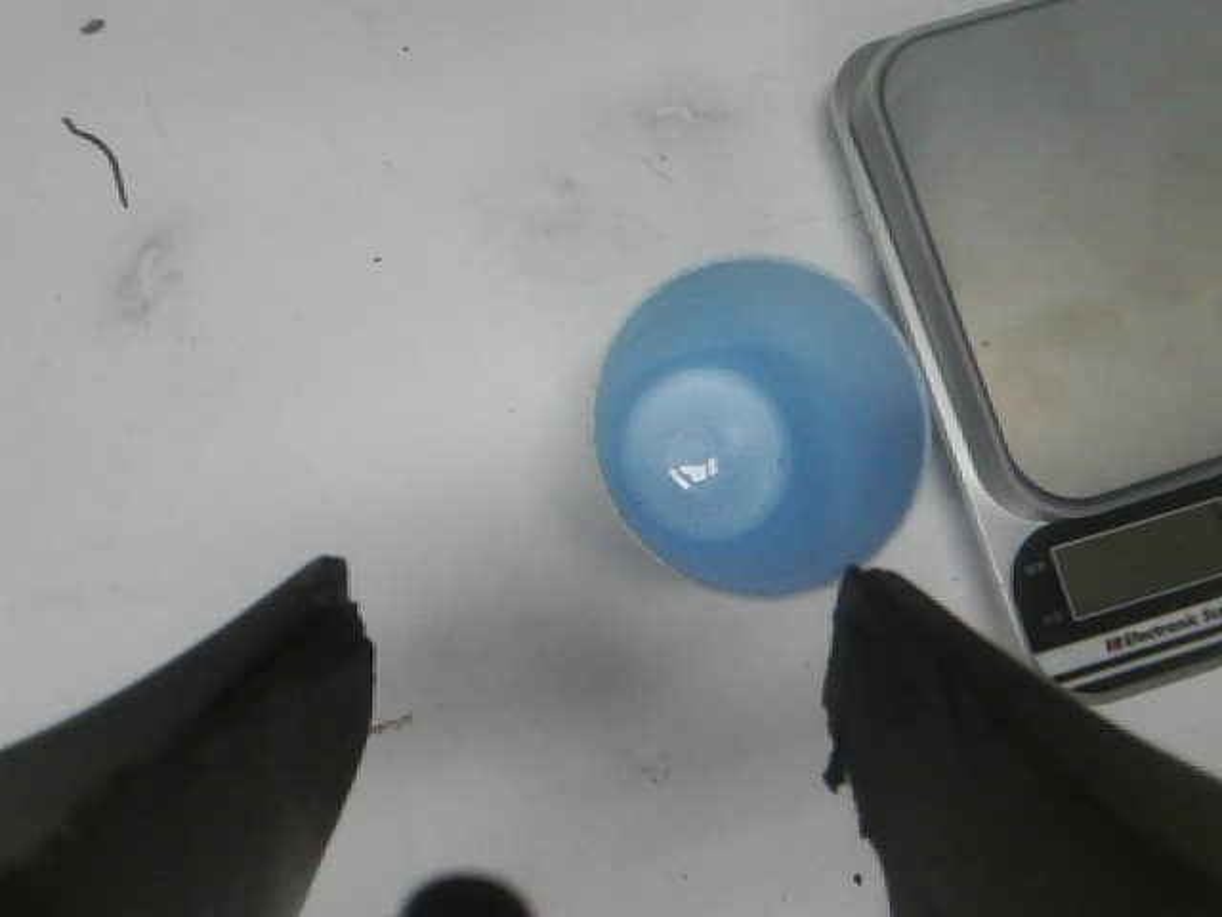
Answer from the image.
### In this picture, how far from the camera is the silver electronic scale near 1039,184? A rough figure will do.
Around 26 centimetres

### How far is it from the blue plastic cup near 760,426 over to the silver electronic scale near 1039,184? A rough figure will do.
Around 10 centimetres

